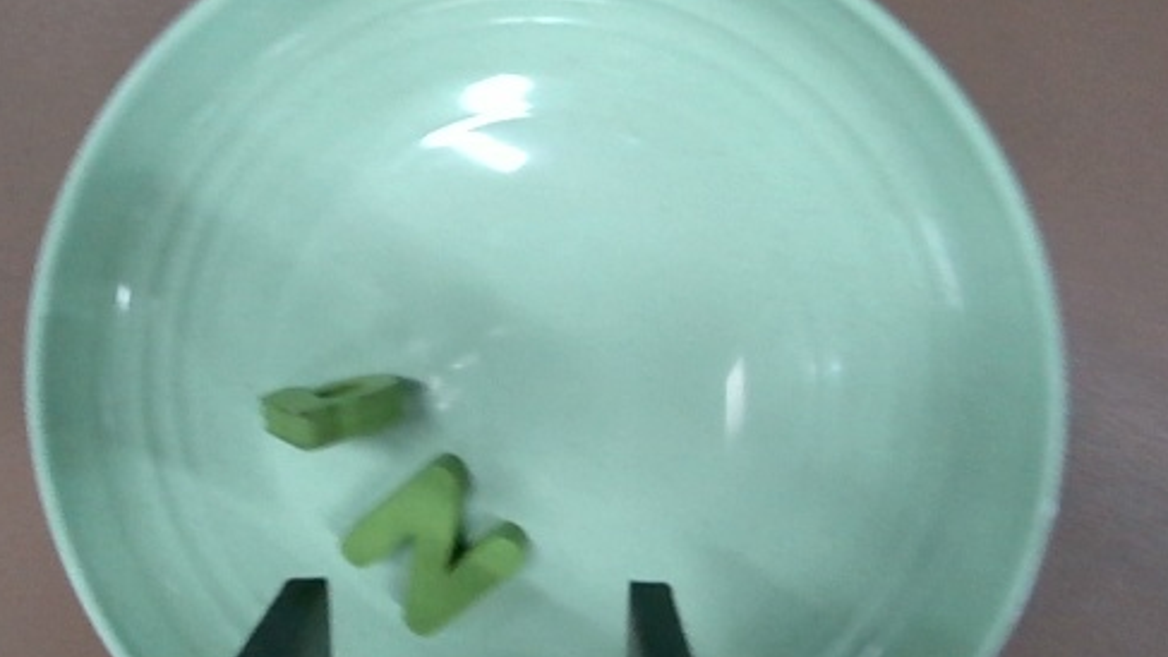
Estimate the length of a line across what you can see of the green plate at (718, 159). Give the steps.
Real size ≈ 19.9 cm
Edge pixels: (63, 562), (1008, 168)
Size in the image = √((1008 - 63)² + (562 - 168)²) = 1024 px
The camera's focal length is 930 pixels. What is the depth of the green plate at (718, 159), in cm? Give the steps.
Distance from the camera = focal length · real size / size in the image = 930 · 19.9 / 1024 = 18.1 cm
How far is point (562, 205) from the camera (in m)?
0.192
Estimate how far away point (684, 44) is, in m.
0.179
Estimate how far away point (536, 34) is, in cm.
18.3
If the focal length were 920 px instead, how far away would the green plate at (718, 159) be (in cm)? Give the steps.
Distance from the camera = focal length · real size / size in the image = 920 · 19.9 / 1024 = 17.9 cm
